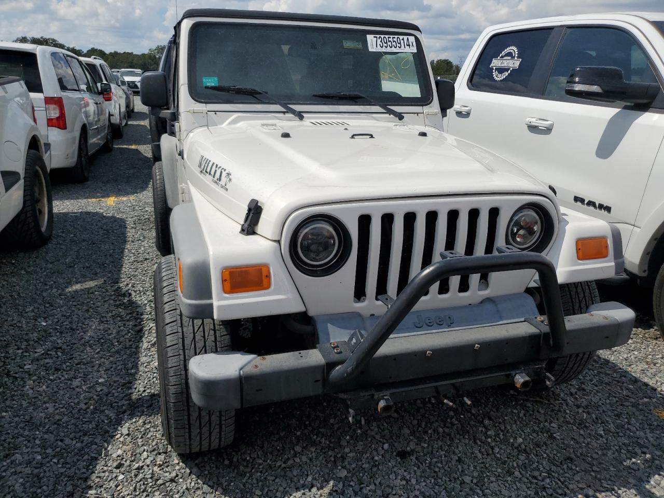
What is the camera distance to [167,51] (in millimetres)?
7547

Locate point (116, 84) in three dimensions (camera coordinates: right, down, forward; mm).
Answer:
(-5597, -4277, 14102)

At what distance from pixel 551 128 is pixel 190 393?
125 inches

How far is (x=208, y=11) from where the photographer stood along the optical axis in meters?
3.37

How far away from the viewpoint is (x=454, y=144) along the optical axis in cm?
298

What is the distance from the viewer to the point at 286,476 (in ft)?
7.70

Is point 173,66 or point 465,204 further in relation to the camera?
point 173,66

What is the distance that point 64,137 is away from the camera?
7027 mm

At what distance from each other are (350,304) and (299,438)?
81 centimetres

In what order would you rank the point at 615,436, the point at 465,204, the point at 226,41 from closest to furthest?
the point at 465,204, the point at 615,436, the point at 226,41

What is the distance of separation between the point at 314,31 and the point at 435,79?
92cm

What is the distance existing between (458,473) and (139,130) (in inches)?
551

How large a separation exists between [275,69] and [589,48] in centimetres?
229

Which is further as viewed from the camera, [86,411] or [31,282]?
[31,282]

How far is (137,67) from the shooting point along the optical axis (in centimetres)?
4875

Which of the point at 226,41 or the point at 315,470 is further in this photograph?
the point at 226,41

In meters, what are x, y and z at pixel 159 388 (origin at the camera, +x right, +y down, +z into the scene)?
(-0.86, 0.69, 2.69)

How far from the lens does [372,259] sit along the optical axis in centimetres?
212

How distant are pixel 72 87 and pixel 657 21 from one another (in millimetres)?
7171

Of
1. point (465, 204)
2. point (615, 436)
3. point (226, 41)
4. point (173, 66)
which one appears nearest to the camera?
point (465, 204)

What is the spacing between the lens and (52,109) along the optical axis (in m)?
6.72

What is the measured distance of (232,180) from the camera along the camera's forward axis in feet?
7.95

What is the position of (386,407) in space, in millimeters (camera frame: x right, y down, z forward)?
(201, 590, 2016)
